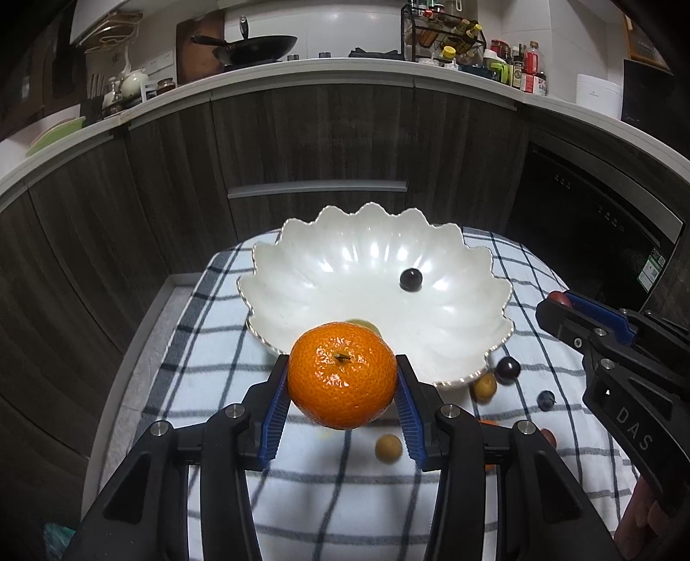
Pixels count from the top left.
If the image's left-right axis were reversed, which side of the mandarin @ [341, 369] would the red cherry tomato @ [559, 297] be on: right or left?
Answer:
Left
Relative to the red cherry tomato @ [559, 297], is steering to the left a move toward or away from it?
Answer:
Away from
